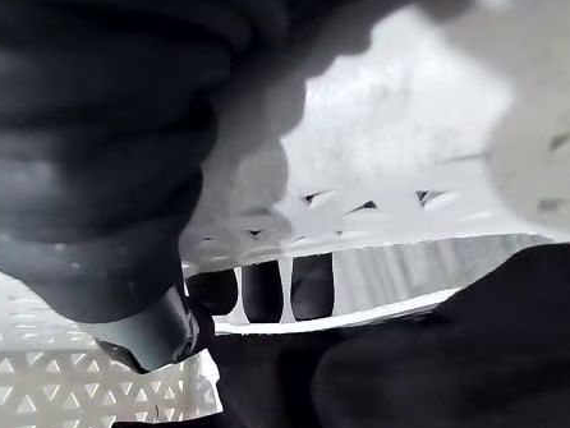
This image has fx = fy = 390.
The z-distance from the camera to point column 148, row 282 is 6.4cm.
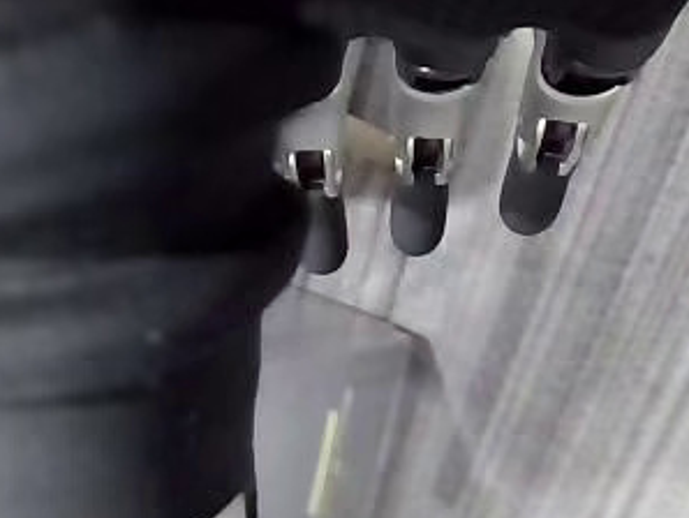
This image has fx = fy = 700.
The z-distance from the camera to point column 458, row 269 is 65.4cm.
